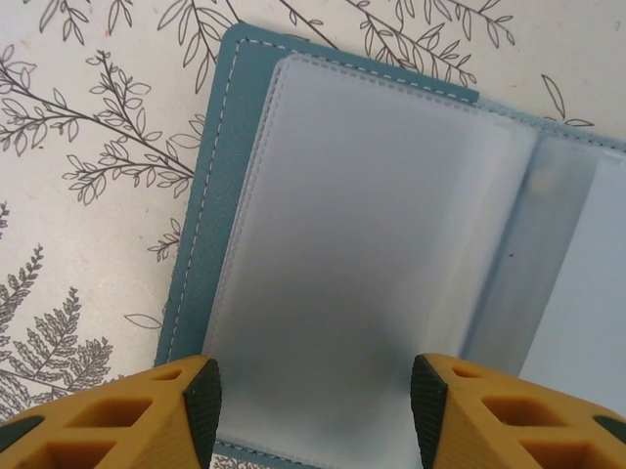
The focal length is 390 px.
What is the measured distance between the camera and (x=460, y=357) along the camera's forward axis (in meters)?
0.10

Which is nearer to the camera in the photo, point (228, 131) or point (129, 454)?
point (129, 454)

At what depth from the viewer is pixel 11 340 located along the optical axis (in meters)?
0.10

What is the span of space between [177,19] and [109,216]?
4.9 centimetres

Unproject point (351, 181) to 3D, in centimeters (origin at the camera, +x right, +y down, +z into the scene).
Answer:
(0.9, -1.2, 8.9)

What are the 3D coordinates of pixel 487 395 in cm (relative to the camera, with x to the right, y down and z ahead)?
(3.2, 3.0, 7.0)

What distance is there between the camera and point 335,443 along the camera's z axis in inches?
3.89

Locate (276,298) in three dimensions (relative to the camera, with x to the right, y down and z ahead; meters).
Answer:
(-0.009, 0.016, 0.093)

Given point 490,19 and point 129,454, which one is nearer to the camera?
point 129,454

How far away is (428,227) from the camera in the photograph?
90 mm

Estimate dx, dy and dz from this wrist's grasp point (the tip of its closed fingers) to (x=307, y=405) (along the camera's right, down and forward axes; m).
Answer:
(-0.002, 0.009, 0.003)

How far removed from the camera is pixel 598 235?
9.3 centimetres

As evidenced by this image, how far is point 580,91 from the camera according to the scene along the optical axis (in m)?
0.09

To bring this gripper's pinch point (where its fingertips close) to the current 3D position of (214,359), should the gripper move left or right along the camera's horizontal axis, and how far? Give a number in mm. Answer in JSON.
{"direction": "left", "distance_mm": 24}

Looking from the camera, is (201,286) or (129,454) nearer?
(129,454)

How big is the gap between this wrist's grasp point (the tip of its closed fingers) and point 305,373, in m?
0.004

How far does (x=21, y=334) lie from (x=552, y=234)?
134 mm

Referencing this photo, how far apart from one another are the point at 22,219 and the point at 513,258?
119 mm

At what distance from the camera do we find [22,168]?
9.1 centimetres

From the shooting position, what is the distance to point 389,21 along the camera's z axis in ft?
0.29

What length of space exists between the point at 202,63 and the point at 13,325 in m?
0.08

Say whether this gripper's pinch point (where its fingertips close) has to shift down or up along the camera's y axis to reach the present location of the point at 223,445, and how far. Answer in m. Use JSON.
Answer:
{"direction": "down", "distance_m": 0.021}

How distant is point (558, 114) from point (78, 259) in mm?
124

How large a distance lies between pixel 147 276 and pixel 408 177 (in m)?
0.07

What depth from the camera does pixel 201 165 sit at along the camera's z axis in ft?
0.29
